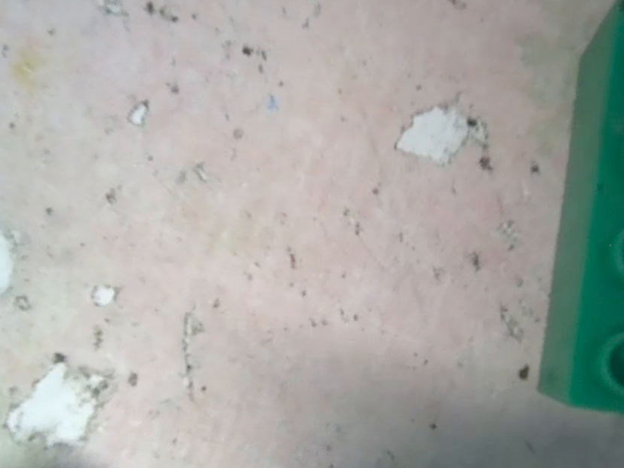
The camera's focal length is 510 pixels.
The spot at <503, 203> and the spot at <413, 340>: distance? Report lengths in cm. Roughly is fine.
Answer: 3
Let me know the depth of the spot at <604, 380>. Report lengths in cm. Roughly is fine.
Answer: 7
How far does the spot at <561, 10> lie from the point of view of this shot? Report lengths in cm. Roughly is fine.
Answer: 10
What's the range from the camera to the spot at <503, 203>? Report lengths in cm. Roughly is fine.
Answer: 10
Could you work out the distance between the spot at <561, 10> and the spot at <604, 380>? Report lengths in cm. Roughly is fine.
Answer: 7
